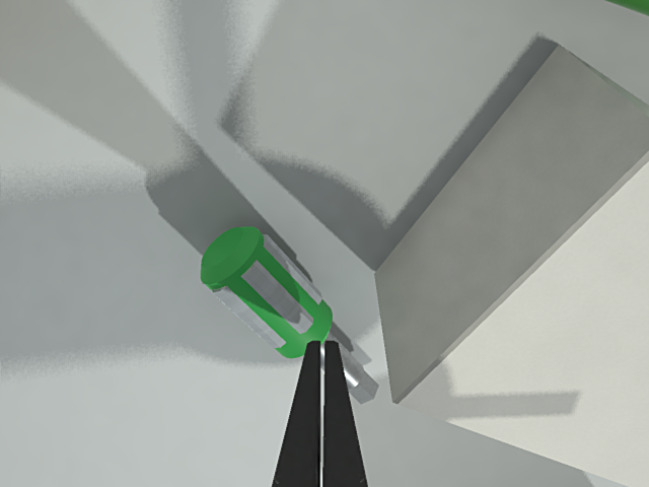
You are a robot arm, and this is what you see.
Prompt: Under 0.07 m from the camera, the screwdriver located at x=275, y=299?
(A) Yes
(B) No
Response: B

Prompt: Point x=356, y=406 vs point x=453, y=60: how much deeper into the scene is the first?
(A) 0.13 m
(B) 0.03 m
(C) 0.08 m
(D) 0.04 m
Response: C

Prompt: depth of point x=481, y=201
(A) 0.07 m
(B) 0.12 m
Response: B

